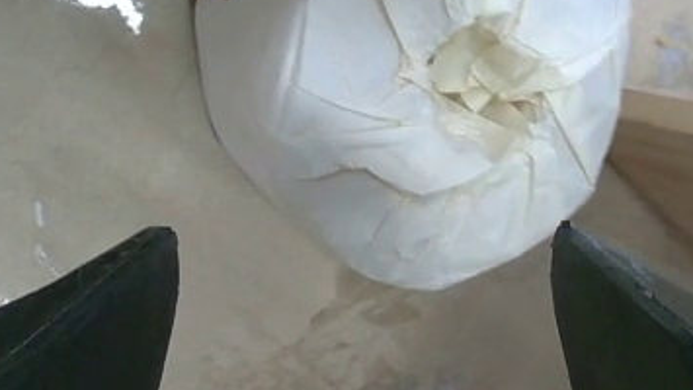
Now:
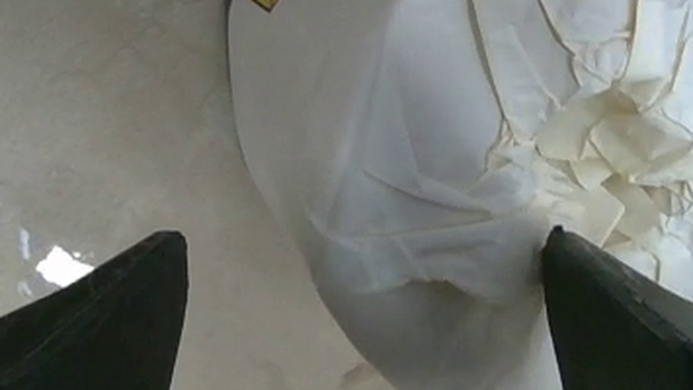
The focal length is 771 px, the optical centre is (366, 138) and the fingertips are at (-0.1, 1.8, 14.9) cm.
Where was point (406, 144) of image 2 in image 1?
[330, 68]
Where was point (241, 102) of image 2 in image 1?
[209, 79]
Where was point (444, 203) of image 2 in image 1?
[363, 113]
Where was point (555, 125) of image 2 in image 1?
[446, 64]
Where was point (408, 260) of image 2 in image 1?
[338, 153]
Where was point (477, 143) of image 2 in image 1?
[384, 69]
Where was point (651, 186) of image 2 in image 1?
[517, 101]
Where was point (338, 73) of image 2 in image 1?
[282, 23]
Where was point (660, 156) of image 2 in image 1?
[520, 75]
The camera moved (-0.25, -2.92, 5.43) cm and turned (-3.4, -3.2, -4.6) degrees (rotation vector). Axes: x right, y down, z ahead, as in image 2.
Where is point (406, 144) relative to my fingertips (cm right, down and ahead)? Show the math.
Match in image 1: (330, 68)
Lens distortion: small
With the camera's turn undone = (330, 68) rotated by (3.4, 3.2, 4.6) degrees = (381, 21)
Parallax in y = 21 - 144 = -123 px
Pixels from centre = 21 - 138 = -117 px
Depth = (focal length * move down - pixels from centre * move ahead) / parallax = (771 * (-2.92) - (-117) * 5.43) / (-123) = (-2251.32 - (-635.31)) / (-123) = -1616.01 / (-123) = 13.1 cm
Right of the camera = (x - centre x) * depth / focal length = (406 - 366) * 13.1 / 771 = 0.7 cm
Down from the camera = (y - centre y) * depth / focal length = (144 - 138) * 13.1 / 771 = 0.1 cm
From the fingertips = (right, down, depth) - fingertips = (0.7, 0.1, 13.1) - (-0.1, 1.8, 14.9) = (0.8, -1.7, -1.8) cm
Between the fingers? no
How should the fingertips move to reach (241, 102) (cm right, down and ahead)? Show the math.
Match in image 1: (209, 79)
Lens distortion: small
With the camera's turn undone = (209, 79) rotated by (3.4, 3.2, 4.6) degrees = (259, 23)
Parallax in y = 23 - 102 = -79 px
Pixels from centre = 23 - 138 = -115 px
Depth = (focal length * move down - pixels from centre * move ahead) / parallax = (771 * (-2.92) - (-115) * 5.43) / (-79) = (-2251.32 - (-624.45)) / (-79) = -1626.87 / (-79) = 20.6 cm
Right of the camera = (x - centre x) * depth / focal length = (241 - 366) * 20.6 / 771 = -3.3 cm
Down from the camera = (y - centre y) * depth / focal length = (102 - 138) * 20.6 / 771 = -1.0 cm
From the fingertips = (right, down, depth) - fingertips = (-3.3, -1.0, 20.6) - (-0.1, 1.8, 14.9) = (-3.2, -2.8, 5.7) cm
Between the fingers? no
